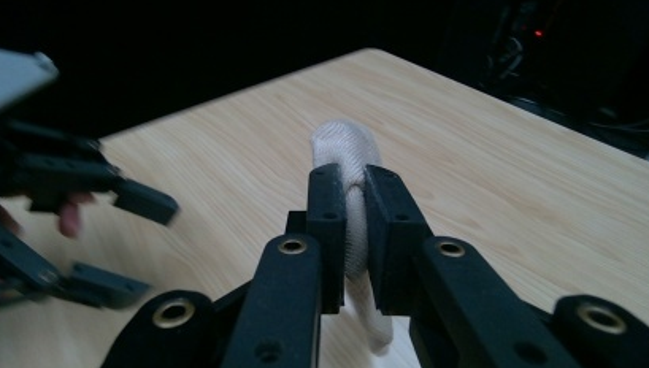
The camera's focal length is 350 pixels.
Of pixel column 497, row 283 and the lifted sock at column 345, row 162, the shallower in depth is pixel column 497, row 283.
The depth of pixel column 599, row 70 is one hundred twenty-eight centimetres.
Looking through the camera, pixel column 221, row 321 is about six centimetres away.
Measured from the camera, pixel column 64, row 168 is twenty centimetres away.
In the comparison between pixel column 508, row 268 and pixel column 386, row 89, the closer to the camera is pixel column 508, row 268.
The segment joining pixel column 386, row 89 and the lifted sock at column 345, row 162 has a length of forty centimetres.
